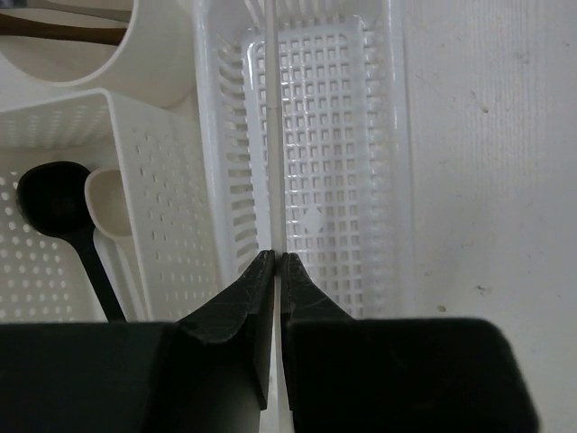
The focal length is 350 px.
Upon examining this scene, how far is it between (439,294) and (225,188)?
14.8cm

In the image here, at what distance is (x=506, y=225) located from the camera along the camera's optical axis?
0.694 feet

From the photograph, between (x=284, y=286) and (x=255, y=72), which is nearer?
(x=284, y=286)

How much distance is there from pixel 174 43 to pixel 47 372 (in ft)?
0.618

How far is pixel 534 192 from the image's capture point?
0.679 feet

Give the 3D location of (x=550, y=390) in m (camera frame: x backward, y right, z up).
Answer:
(-0.222, 0.165, -0.107)

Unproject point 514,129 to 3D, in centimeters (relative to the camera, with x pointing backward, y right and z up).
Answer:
(-20.4, 13.0, 5.4)

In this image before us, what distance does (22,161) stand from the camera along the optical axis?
21.6cm

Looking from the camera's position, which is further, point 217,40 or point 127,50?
point 217,40

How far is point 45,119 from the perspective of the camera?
157 mm

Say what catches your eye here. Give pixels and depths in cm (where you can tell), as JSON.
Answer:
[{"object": "long basket", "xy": [347, 153], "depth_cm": 21.5}, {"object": "pale chopstick", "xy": [272, 126]}]

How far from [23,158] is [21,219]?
38 mm

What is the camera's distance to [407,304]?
0.224m

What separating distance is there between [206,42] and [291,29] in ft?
0.179

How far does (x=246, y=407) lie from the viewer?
7.0cm

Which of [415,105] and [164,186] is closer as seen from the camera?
[164,186]

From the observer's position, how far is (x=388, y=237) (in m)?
0.219

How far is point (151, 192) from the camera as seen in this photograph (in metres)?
0.155
